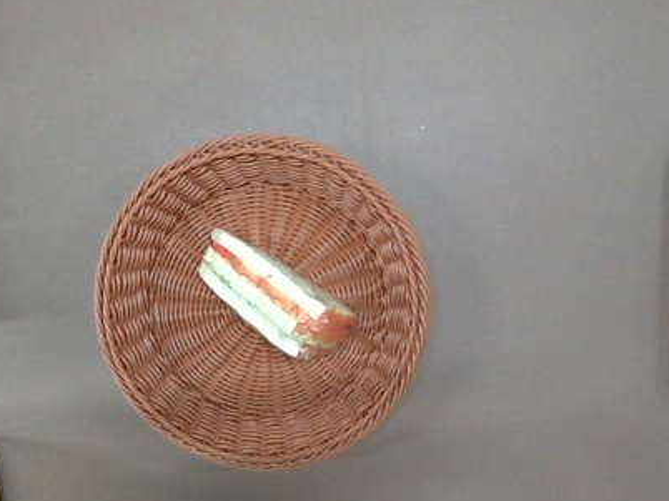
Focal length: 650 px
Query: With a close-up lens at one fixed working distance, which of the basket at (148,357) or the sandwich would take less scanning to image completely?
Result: The sandwich
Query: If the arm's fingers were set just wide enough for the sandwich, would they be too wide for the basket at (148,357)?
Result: No
